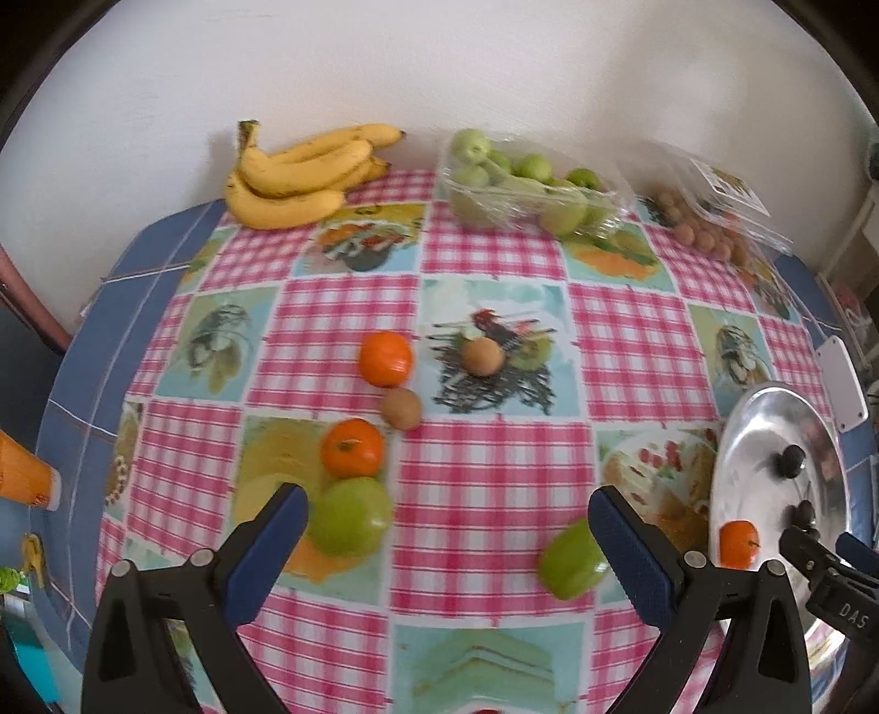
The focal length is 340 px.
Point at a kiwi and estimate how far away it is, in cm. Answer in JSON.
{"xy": [402, 408], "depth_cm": 19.9}
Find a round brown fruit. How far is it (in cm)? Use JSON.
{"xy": [482, 356], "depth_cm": 21.7}
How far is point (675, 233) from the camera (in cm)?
29.9
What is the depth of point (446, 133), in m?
0.32
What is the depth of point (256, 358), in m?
0.24
